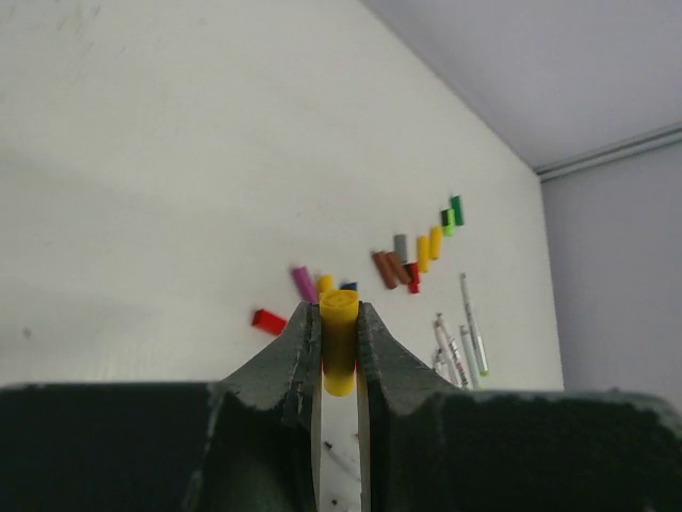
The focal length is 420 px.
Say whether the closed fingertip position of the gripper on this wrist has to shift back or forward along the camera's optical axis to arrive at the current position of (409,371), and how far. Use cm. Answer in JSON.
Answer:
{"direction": "back", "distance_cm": 6.5}

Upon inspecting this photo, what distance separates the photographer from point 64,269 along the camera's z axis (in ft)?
0.746

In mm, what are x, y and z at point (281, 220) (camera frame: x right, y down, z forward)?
(-49, -33, 347)

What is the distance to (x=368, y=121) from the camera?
46.5 centimetres

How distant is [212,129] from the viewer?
31.4cm

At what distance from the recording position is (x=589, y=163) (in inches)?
33.02

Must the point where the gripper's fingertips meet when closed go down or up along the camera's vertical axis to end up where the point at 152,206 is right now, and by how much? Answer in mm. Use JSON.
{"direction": "up", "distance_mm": 53}

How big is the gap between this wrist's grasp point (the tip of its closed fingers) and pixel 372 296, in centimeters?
26.4

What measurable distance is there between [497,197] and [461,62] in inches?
8.61

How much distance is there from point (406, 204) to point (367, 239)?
0.306 feet

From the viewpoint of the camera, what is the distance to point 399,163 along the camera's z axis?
1.617 feet

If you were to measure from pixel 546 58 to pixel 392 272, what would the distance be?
433 millimetres

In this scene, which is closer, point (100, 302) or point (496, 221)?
point (100, 302)

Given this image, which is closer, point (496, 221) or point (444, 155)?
point (444, 155)

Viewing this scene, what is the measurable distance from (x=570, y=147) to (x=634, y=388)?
0.460m

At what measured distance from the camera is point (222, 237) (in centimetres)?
30.3

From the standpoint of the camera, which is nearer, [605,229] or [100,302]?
[100,302]

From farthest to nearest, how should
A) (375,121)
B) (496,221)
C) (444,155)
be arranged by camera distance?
(496,221) > (444,155) > (375,121)

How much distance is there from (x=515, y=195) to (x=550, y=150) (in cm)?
16.6

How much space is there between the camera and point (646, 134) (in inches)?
30.41

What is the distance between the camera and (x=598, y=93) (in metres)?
0.677

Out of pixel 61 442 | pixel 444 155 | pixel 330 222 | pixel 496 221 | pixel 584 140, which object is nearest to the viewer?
pixel 61 442

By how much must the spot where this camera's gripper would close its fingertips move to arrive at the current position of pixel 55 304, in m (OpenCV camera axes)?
(-0.153, 0.006, 0.072)

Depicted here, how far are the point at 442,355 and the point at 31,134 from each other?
0.417m

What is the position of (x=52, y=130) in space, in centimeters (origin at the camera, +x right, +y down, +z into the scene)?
(-16.5, -7.4, 23.6)

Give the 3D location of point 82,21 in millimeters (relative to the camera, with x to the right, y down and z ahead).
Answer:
(-163, -150, 260)

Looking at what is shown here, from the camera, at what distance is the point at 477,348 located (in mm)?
534
